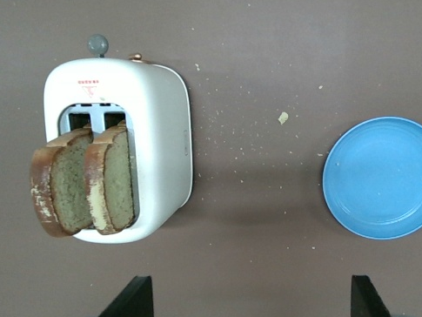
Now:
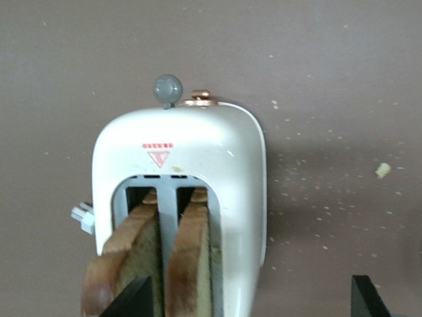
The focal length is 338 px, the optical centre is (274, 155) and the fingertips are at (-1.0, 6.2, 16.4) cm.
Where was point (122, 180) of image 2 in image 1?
[65, 107]
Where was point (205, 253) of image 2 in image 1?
[122, 154]
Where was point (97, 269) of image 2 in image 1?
[41, 152]
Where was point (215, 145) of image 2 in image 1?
[129, 81]
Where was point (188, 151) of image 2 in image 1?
[110, 85]
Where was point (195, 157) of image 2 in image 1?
[115, 90]
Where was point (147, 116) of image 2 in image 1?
[82, 62]
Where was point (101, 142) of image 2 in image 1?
[49, 81]
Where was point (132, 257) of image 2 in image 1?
[67, 152]
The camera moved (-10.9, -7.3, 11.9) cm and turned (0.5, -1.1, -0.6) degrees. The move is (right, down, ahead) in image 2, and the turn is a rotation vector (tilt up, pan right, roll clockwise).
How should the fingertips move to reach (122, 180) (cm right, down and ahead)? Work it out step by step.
Match in image 1: (65, 107)
Lens distortion: small
With the camera's turn undone = (65, 107) rotated by (-0.5, 1.1, 0.6) degrees = (75, 108)
Parallax in y = 108 - 180 = -72 px
Pixels from centre = 108 - 155 = -47 px
Depth = (focal length * move down - pixels from centre * move ahead) / parallax = (338 * (-7.3) - (-47) * 11.9) / (-72) = (-2467.4 - (-559.3)) / (-72) = -1908.1 / (-72) = 26.5 cm
Right of the camera = (x - centre x) * depth / focal length = (122 - 274) * 26.5 / 338 = -11.9 cm
Down from the camera = (y - centre y) * depth / focal length = (180 - 155) * 26.5 / 338 = 2.0 cm
From the fingertips = (right, down, depth) - fingertips = (-11.9, 2.0, 26.5) - (-1.0, 6.2, 16.4) = (-10.9, -4.2, 10.1) cm
Is that point where the fingertips would close? no
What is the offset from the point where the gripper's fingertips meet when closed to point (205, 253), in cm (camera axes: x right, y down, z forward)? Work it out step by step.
Match in image 1: (122, 154)
Lens distortion: small
With the camera's turn undone = (122, 154) rotated by (-0.5, 1.1, 0.6) degrees = (130, 155)
Parallax in y = 155 - 253 = -98 px
Pixels from centre = 155 - 155 = 0 px
Depth = (focal length * move down - pixels from centre * move ahead) / parallax = (338 * (-7.3) - 0 * 11.9) / (-98) = (-2467.4 - 0) / (-98) = -2467.4 / (-98) = 25.2 cm
Right of the camera = (x - centre x) * depth / focal length = (205 - 274) * 25.2 / 338 = -5.1 cm
Down from the camera = (y - centre y) * depth / focal length = (253 - 155) * 25.2 / 338 = 7.3 cm
From the fingertips = (right, down, depth) - fingertips = (-5.1, 7.3, 25.2) - (-1.0, 6.2, 16.4) = (-4.1, 1.1, 8.8) cm
Is that point where the fingertips would close? no
